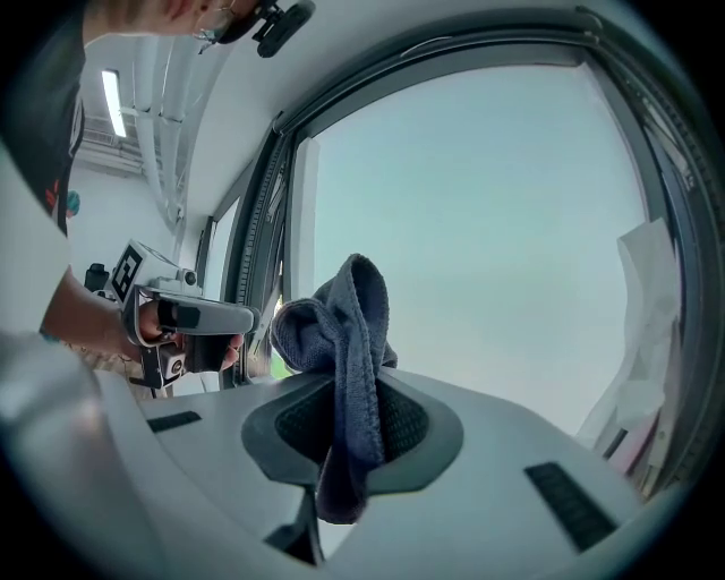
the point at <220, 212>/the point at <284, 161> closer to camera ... point at <284, 161>
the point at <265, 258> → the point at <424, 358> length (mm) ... 464
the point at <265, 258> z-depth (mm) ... 444
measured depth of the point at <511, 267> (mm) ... 203
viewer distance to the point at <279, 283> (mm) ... 477
